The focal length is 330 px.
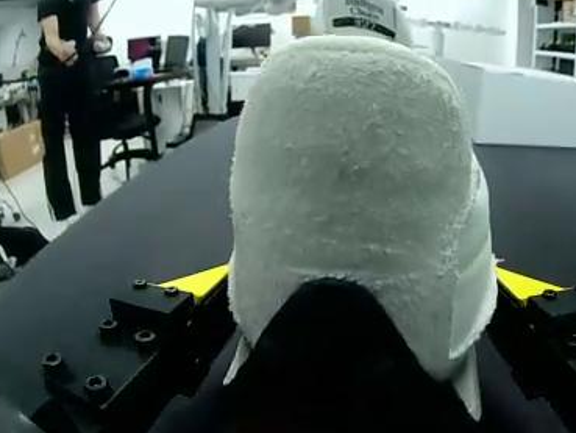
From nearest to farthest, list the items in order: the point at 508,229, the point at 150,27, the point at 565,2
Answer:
the point at 508,229 → the point at 565,2 → the point at 150,27

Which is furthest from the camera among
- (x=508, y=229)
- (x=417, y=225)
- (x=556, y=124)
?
(x=556, y=124)

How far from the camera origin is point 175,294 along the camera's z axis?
0.083 metres

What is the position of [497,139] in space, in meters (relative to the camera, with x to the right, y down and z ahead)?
(0.273, -0.094, 0.363)

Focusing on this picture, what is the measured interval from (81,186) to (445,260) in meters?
2.271

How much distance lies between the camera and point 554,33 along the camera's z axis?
9.819 feet

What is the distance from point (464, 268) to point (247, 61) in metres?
4.206

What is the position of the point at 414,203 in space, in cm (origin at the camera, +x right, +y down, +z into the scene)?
(2.2, -0.2, 5.6)

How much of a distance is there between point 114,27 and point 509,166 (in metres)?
5.911

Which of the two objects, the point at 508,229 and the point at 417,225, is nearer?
the point at 417,225

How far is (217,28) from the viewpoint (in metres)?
1.838

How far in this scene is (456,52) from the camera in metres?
3.587

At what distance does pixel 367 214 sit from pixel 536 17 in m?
5.416

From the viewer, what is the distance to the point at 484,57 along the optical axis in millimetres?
3537

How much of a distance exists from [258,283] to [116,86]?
214.7 centimetres

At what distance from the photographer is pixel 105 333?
6.9 centimetres

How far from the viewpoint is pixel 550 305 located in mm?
61

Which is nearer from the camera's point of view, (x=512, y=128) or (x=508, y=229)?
(x=508, y=229)

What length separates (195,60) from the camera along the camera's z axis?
77.10 inches

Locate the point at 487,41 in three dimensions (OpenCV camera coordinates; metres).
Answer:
(2.644, -2.328, 3.403)

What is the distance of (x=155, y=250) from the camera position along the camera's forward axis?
20.7cm

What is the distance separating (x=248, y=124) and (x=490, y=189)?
0.870 feet

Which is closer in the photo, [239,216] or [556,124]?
[239,216]
